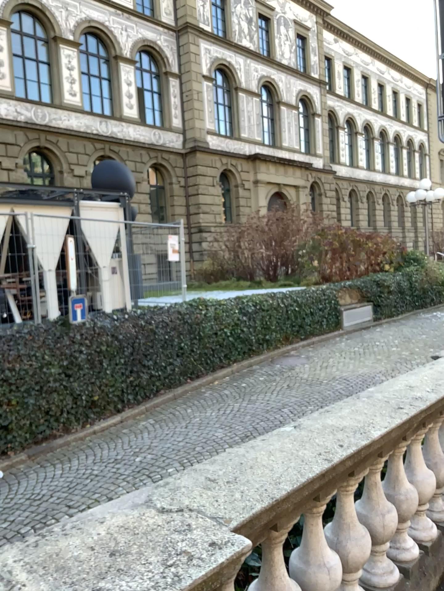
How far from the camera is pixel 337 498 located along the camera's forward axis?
195cm

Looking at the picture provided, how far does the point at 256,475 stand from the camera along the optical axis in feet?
4.66

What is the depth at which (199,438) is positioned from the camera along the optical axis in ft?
5.71

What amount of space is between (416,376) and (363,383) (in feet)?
1.02

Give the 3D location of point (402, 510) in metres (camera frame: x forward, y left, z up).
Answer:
(2.45, -0.90, -1.10)

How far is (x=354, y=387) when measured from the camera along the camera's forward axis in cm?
239

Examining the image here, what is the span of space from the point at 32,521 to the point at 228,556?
0.49m

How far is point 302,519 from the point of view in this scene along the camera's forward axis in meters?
1.80

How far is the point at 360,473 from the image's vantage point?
6.27ft

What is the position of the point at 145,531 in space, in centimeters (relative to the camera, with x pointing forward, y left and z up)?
(114, 17, -56)

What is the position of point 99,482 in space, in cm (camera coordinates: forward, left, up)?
(143, 35, -56)

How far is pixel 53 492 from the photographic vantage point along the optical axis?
1390mm

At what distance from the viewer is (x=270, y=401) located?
2.18m

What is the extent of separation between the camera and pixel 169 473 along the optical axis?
57.2 inches
